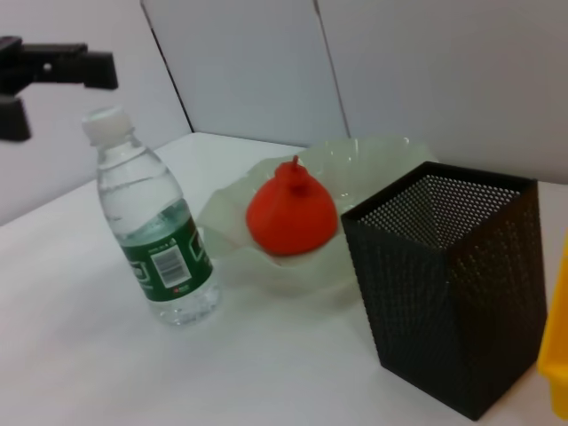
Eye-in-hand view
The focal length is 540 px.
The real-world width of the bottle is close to 57 mm.
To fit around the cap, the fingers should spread 31 mm.
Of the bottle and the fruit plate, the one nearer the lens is the bottle.
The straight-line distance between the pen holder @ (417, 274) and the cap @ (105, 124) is 241 mm.
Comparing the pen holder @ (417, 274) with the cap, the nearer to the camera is the pen holder.
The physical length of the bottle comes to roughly 180 mm.
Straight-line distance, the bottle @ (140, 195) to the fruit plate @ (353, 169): 230 mm.
